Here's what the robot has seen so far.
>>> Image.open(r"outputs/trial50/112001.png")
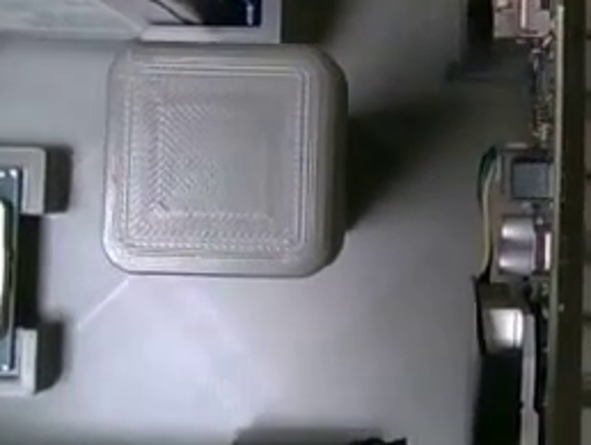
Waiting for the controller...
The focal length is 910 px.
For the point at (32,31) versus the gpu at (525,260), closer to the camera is the gpu at (525,260).
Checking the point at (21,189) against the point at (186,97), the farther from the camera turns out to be the point at (21,189).
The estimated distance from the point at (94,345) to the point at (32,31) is 8.6 cm.
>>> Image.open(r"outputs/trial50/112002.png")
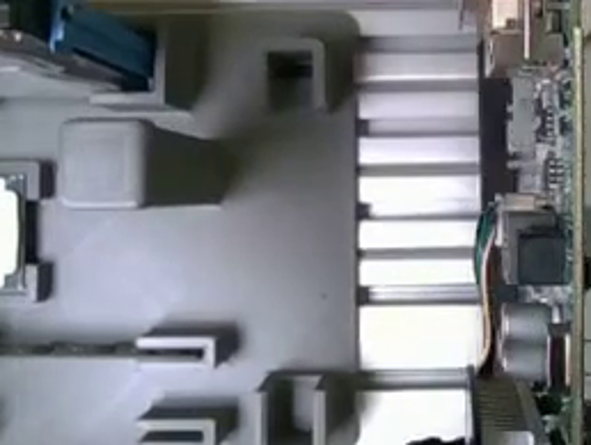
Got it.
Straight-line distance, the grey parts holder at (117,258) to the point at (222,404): 8.5 cm.
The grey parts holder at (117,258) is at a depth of 44.6 cm.
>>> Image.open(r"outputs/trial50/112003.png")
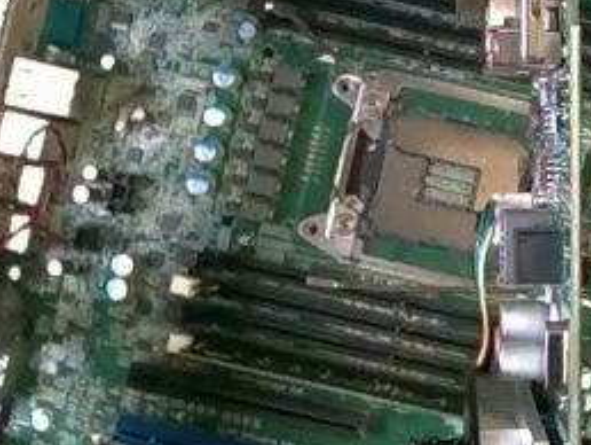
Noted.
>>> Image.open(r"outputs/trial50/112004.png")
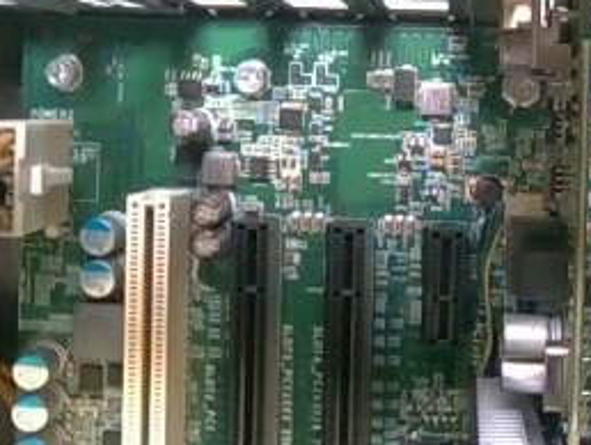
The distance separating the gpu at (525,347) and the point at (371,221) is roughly 6.7 cm.
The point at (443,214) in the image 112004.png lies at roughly 19.6 cm from the camera.
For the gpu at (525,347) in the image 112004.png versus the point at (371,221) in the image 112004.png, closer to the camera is the gpu at (525,347) in the image 112004.png.
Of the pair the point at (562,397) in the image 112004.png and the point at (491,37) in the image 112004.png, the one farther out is the point at (491,37) in the image 112004.png.
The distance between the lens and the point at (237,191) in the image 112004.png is 20.4 cm.
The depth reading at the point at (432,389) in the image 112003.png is 34.1 cm.
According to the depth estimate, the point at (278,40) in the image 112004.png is 19.8 cm from the camera.
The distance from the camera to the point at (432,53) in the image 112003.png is 34.0 cm.
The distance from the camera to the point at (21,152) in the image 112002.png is 45.1 cm.
